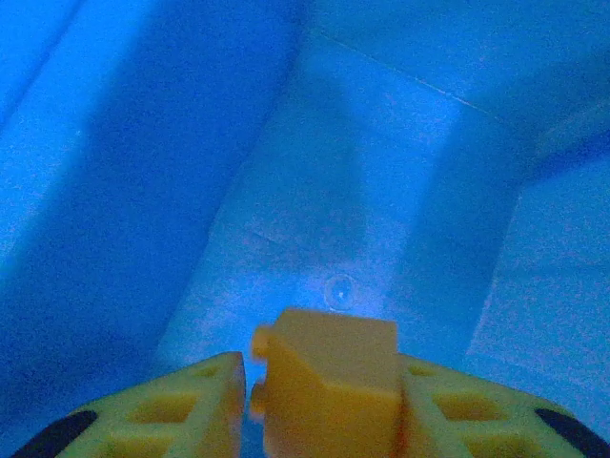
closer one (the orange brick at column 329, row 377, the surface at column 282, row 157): the orange brick at column 329, row 377
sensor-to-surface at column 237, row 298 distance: 0.159 meters
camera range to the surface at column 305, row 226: 0.166 meters
